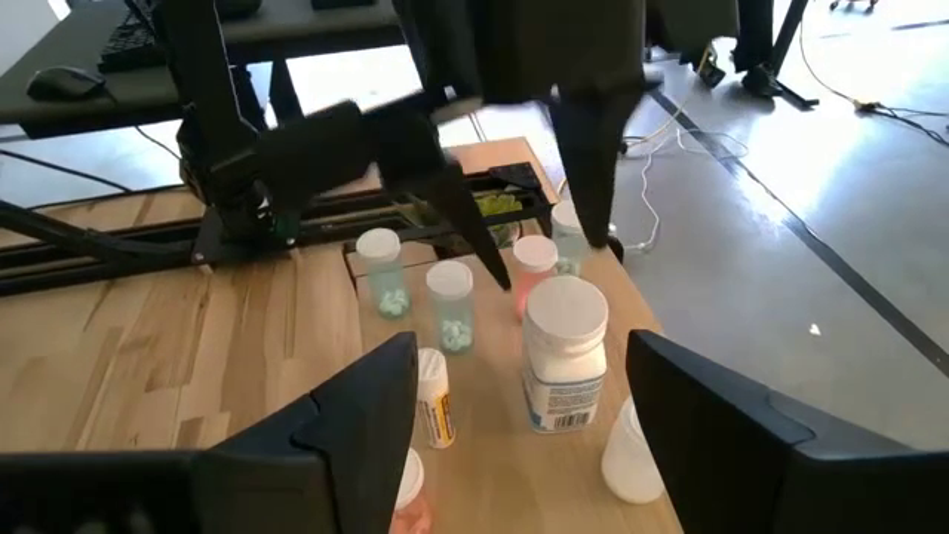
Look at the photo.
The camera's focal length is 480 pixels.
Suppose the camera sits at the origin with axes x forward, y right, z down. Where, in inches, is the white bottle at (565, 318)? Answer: 8.8, 1.5, 0.9
